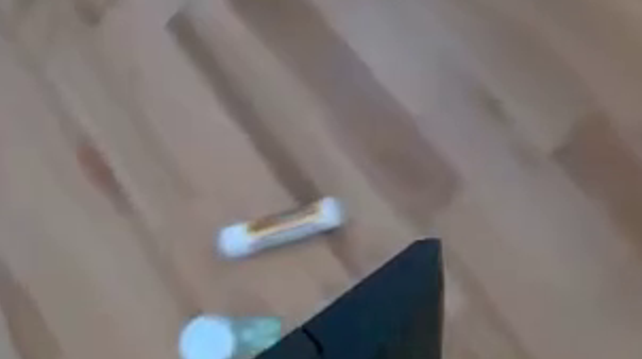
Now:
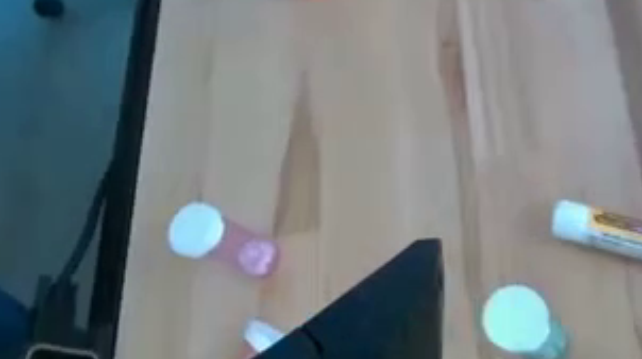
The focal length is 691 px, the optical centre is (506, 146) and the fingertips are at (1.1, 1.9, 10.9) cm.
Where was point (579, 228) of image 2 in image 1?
[244, 242]
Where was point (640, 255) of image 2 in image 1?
[296, 236]
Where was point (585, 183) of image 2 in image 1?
[241, 203]
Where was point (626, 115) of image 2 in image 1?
[242, 134]
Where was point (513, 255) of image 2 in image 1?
[216, 288]
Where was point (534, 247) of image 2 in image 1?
[229, 273]
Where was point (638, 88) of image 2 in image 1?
[240, 109]
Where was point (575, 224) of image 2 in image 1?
[239, 241]
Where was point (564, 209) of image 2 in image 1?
[225, 235]
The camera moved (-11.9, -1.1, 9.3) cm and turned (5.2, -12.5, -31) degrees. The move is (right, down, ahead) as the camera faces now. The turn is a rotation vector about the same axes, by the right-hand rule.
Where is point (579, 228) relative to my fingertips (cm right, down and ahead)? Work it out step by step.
Match in image 1: (244, 242)
Lens distortion: small
With the camera's turn undone = (244, 242) rotated by (-5.2, 12.5, 31) degrees = (371, 193)
Shift in x = 371 - 579 = -208 px
Pixels from centre = 371 - 506 = -135 px
Depth = (focal length * move right - pixels from centre * move ahead) / shift = (691 * (-11.9) - (-135) * 9.3) / (-208) = (-8222.9 - (-1255.5)) / (-208) = -6967.4 / (-208) = 33.5 cm
Right of the camera = (x - centre x) * depth / focal length = (579 - 506) * 33.5 / 691 = 3.5 cm
Down from the camera = (y - centre y) * depth / focal length = (228 - 146) * 33.5 / 691 = 4.0 cm
From the fingertips = (right, down, depth) - fingertips = (3.5, 4.0, 33.5) - (1.1, 1.9, 10.9) = (2.4, 2.1, 22.6) cm
Between the fingers? no
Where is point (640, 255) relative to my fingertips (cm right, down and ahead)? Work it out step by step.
Match in image 1: (296, 236)
Lens distortion: small
With the camera's turn undone = (296, 236) rotated by (-5.2, 12.5, 31) degrees = (413, 214)
Shift in x = 413 - 640 = -227 px
Pixels from centre = 413 - 506 = -93 px
Depth = (focal length * move right - pixels from centre * move ahead) / shift = (691 * (-11.9) - (-93) * 9.3) / (-227) = (-8222.9 - (-864.9)) / (-227) = -7358 / (-227) = 32.4 cm
Right of the camera = (x - centre x) * depth / focal length = (640 - 506) * 32.4 / 691 = 6.3 cm
Down from the camera = (y - centre y) * depth / focal length = (255 - 146) * 32.4 / 691 = 5.1 cm
From the fingertips = (right, down, depth) - fingertips = (6.3, 5.1, 32.4) - (1.1, 1.9, 10.9) = (5.2, 3.2, 21.5) cm
Between the fingers? no
